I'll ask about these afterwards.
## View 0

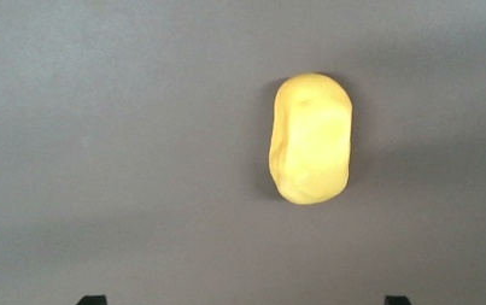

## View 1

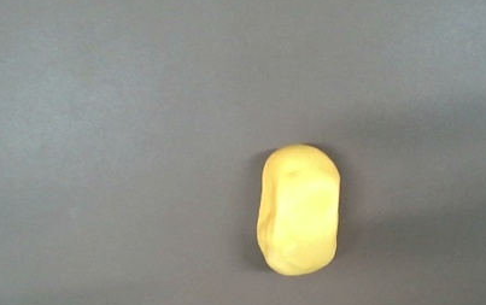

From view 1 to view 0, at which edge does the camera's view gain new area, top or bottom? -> Bottom
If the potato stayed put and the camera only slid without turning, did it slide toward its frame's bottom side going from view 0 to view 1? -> No
